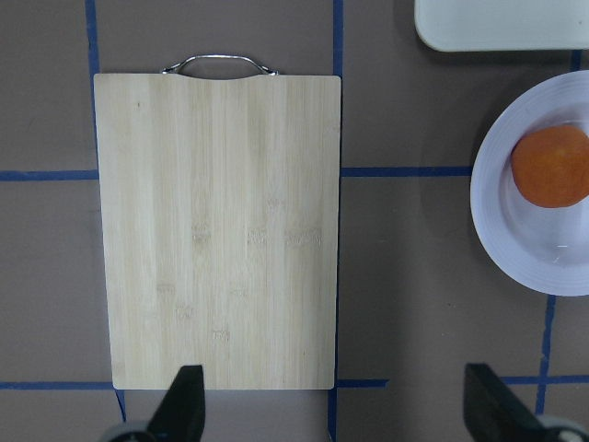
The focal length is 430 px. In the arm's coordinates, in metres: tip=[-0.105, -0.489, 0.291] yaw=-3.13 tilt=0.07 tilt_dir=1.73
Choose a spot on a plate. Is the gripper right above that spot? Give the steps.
Plate: at (538, 244)
Spot straight below the gripper: (306, 231)
Error right in the image ≈ 0.241 m
Error up in the image ≈ -0.016 m
Image right, in the arm's axes = (cos(yaw), sin(yaw)) = (cos(-3.13), sin(-3.13)) = (-1.000, -0.012)
Image up, in the arm's axes = (-sin(yaw), cos(yaw)) = (0.012, -1.000)
Move = error right × image right + error up × image up = 0.241 × (-1.000, -0.012) + (-0.016) × (0.012, -1.000) = (-0.241, 0.013) m
Target = tip + move = (-0.105, -0.489) + (-0.241, 0.013) = (-0.346, -0.476) m
Distance to move = √((-0.241)² + 0.013²) = 0.241 m
Lined up (within 0.02 m)? 0.241 ≥ 0.02, so no
